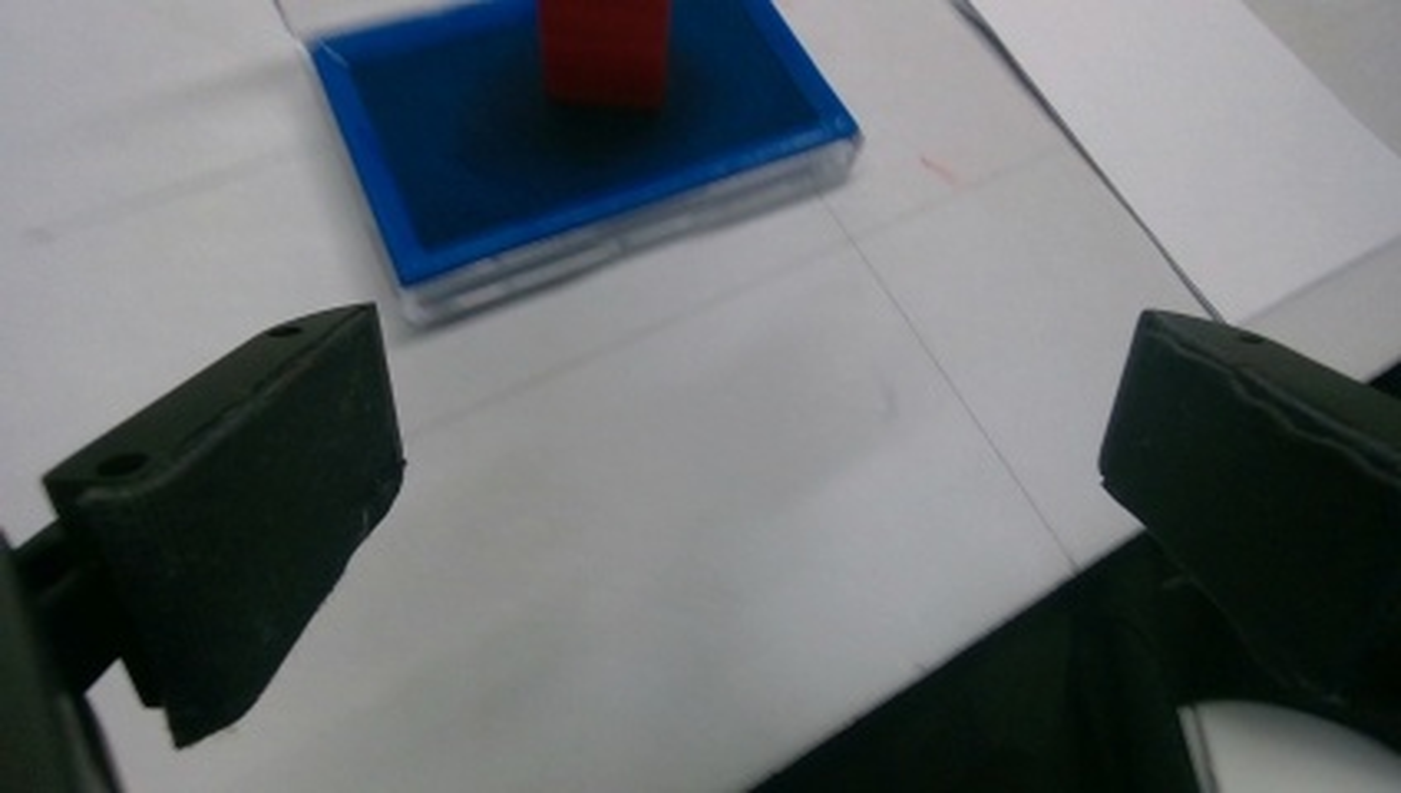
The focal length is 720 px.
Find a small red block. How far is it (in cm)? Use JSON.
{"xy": [606, 51], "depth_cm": 18.4}
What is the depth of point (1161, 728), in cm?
16.6
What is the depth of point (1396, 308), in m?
0.224
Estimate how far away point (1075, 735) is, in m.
0.165
